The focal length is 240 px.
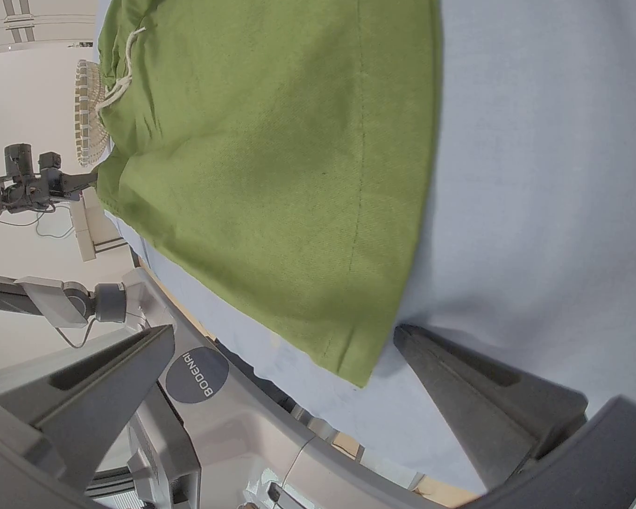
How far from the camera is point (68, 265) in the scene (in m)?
2.11

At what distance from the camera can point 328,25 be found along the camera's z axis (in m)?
0.06

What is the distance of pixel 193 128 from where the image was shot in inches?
5.10

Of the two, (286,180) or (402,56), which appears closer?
(402,56)

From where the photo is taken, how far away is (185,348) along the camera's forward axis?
0.928ft

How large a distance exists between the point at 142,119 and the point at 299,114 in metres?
0.23

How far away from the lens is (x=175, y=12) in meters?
0.11

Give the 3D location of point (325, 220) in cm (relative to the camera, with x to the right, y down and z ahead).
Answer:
(0.3, -1.3, 9.3)

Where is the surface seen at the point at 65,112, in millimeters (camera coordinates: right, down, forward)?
(-2556, -1360, 1346)

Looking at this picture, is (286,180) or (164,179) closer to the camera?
(286,180)

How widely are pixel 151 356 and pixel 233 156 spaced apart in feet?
0.29

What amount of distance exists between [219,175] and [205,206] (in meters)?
0.03

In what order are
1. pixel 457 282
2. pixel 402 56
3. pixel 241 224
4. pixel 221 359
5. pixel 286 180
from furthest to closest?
1. pixel 221 359
2. pixel 241 224
3. pixel 286 180
4. pixel 457 282
5. pixel 402 56

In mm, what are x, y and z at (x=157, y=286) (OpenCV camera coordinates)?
(-306, 72, 408)

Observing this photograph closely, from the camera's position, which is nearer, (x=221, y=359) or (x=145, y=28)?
(x=145, y=28)

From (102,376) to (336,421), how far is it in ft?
0.45

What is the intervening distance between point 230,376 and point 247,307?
17.1 centimetres

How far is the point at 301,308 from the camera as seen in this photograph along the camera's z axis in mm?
112

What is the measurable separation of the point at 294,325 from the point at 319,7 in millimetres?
131

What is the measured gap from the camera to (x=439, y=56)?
49 mm

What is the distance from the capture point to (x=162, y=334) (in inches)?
3.16

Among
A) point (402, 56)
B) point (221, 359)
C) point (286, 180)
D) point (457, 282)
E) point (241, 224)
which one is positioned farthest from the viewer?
point (221, 359)

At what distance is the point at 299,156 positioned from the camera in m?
0.09
